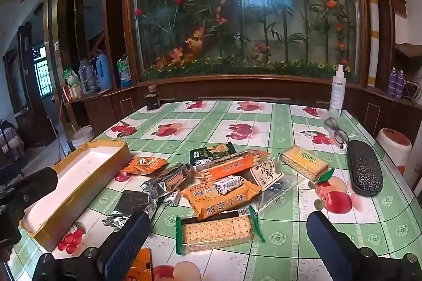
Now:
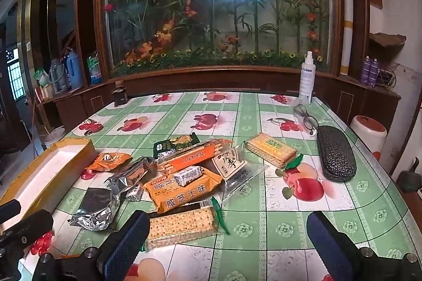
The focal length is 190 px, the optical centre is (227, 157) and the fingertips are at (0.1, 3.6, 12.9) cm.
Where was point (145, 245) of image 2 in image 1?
[182, 249]
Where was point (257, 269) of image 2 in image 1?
[288, 275]
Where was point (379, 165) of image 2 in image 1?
[404, 180]
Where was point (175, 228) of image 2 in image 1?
[214, 234]
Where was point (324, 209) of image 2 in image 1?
[352, 222]
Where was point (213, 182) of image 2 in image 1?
[251, 192]
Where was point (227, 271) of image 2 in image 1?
[260, 276]
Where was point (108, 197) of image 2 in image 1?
[146, 201]
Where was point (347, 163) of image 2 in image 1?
[375, 178]
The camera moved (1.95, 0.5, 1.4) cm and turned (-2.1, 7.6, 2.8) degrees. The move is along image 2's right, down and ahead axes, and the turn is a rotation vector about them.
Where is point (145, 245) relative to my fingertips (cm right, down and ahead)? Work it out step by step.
Same point in image 1: (182, 249)
Lens distortion: too large to triangulate
Depth by eye ≈ 19.4 cm
Right of the camera ≈ -9.7 cm
Down from the camera ≈ 10.6 cm
From the fingertips = (right, down, depth) − fingertips = (-9.7, 10.6, 19.4) − (0.1, 3.6, 12.9) = (-9.8, 7.0, 6.5) cm
Would the fingertips close on that exact spot? no
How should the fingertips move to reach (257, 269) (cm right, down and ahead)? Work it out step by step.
Same point in image 1: (288, 275)
Lens distortion: too large to triangulate
Depth by eye ≈ 17.7 cm
Right of the camera ≈ 3.2 cm
Down from the camera ≈ 12.0 cm
From the fingertips = (right, down, depth) − fingertips = (3.2, 12.0, 17.7) − (0.1, 3.6, 12.9) = (3.1, 8.4, 4.8) cm
Would the fingertips close on that exact spot? no
